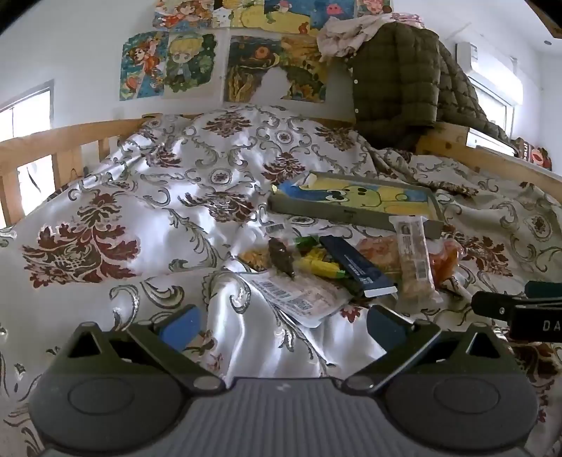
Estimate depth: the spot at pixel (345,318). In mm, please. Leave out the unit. 250
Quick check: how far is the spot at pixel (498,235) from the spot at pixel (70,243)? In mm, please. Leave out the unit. 734
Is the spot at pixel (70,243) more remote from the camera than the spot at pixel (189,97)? no
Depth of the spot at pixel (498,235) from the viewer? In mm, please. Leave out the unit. 411
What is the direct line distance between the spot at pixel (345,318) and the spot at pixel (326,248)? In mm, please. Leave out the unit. 126
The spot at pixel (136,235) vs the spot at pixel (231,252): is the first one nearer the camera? yes
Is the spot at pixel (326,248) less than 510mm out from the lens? yes
